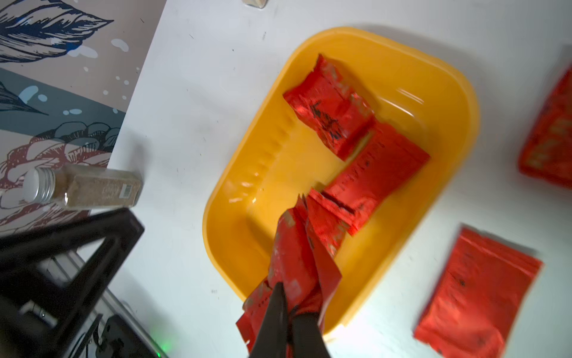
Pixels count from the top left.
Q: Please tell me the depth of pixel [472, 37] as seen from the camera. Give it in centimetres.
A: I'd say 19.7 cm.
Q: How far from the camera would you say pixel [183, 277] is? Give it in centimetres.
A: It's 29.0 cm away.
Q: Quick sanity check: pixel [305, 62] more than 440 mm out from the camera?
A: No
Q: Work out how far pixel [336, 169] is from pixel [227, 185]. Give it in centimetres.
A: ~12.1 cm
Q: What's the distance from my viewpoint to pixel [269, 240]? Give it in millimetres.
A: It's 245 mm away.
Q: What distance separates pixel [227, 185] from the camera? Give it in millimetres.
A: Somewhere near 209 mm.
